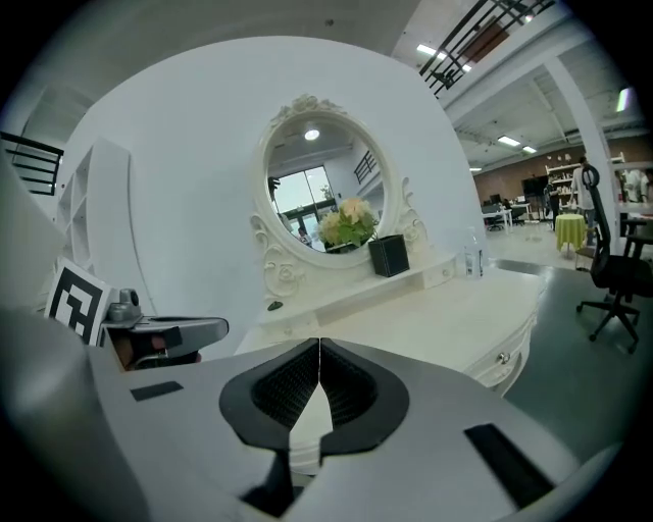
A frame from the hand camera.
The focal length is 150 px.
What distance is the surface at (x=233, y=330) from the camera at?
57.1 cm
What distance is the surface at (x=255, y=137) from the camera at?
48.2 cm
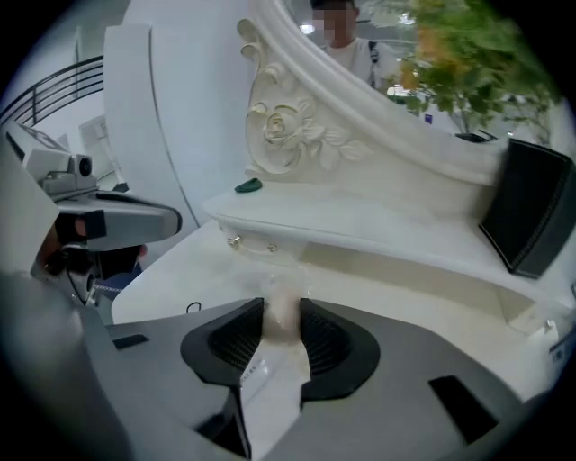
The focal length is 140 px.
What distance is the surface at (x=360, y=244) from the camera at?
10.5 cm
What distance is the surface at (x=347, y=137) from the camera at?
15.3 cm
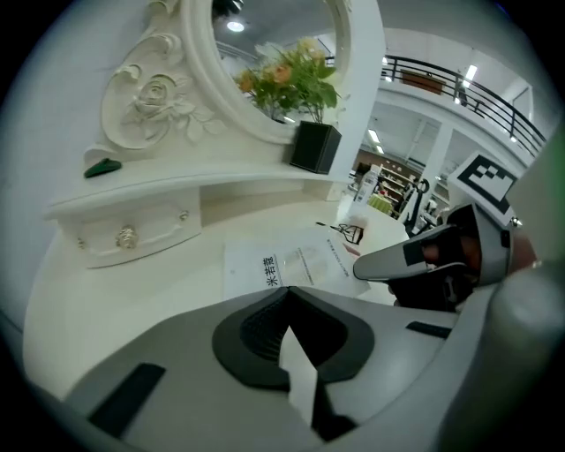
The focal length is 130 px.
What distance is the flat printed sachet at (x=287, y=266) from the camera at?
16.7 cm
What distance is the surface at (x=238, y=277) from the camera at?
13.6 cm
